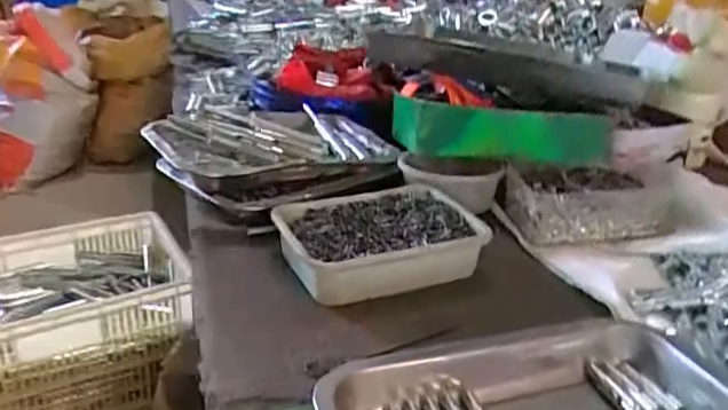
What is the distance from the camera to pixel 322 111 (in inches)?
34.16

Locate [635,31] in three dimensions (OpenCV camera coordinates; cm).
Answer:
(40.2, -25.7, 96.5)

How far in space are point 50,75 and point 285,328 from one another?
167.4cm

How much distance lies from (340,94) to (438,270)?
36.8 centimetres

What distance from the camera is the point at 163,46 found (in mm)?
1490

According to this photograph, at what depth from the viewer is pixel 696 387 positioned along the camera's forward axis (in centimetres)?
43.7

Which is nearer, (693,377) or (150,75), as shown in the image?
(693,377)

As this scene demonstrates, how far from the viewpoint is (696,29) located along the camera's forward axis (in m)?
1.123

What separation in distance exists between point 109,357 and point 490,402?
848 mm

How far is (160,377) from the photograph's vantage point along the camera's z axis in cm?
111.7

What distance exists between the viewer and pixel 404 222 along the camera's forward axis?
0.608 meters

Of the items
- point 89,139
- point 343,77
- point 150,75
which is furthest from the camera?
point 89,139

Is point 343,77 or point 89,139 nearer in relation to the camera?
point 343,77

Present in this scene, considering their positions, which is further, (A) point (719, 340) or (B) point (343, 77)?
(B) point (343, 77)

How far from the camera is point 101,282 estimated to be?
1.239 meters

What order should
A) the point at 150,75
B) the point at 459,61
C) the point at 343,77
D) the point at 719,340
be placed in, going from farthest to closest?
the point at 150,75 → the point at 343,77 → the point at 459,61 → the point at 719,340

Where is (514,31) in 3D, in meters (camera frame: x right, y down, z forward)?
(0.241, -0.277, 1.042)

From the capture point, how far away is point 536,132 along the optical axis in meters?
0.728

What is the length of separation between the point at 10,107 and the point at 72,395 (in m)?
1.231

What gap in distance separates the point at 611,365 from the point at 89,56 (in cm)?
168.0

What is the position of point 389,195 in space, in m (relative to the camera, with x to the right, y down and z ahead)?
(0.025, -0.010, 0.644)

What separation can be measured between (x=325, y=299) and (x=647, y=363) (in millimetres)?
244

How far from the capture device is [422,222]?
606 mm
